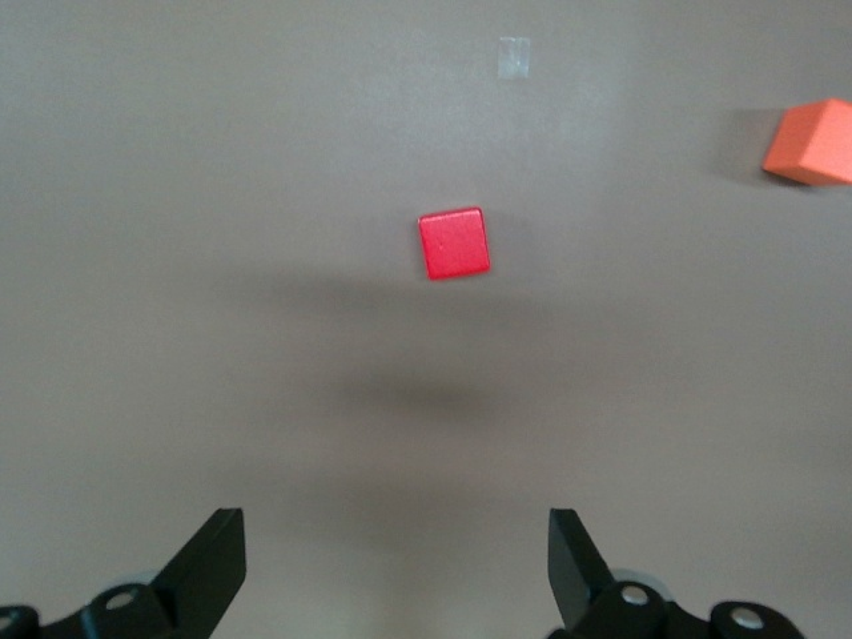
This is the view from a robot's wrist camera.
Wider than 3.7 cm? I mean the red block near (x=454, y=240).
Yes
